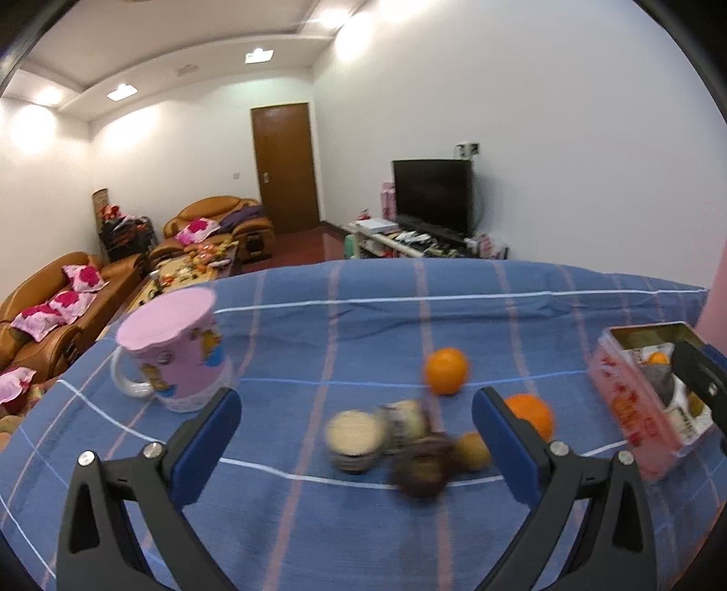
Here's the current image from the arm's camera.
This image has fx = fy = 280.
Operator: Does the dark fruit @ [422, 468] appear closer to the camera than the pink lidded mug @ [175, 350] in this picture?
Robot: yep
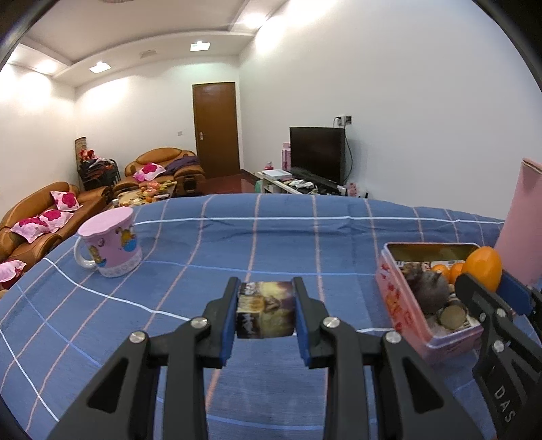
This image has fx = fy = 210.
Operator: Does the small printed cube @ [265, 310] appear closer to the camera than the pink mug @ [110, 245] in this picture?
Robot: yep
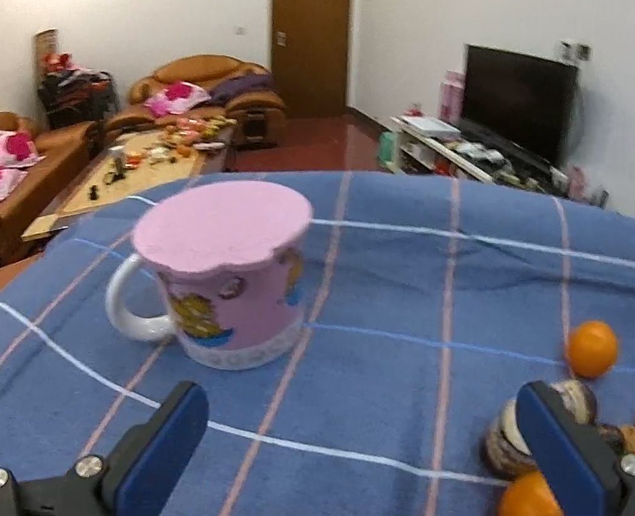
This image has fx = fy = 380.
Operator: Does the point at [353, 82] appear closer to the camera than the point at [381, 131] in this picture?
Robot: nope
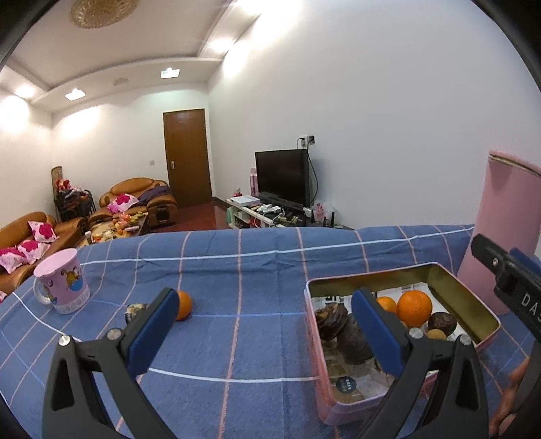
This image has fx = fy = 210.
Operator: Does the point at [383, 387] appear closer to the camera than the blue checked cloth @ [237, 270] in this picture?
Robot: yep
